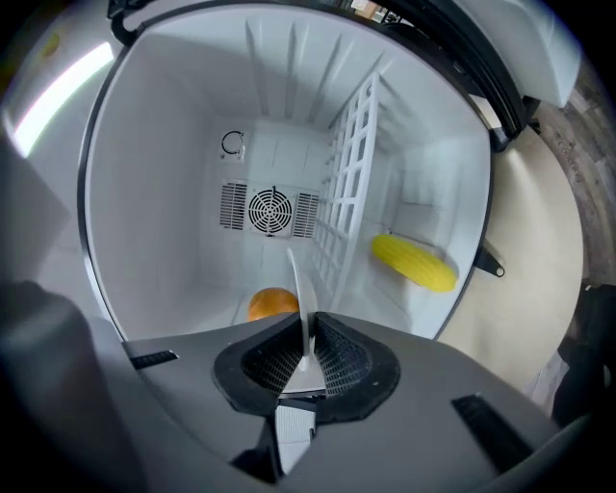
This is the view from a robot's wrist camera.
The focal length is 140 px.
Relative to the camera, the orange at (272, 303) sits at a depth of 13.9cm.
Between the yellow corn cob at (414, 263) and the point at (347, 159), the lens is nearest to the point at (347, 159).
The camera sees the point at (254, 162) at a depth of 22.8cm.
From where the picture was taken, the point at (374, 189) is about 27.6cm away.
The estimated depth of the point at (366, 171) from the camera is 11.4cm.
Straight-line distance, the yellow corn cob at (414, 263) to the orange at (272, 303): 19.7cm.
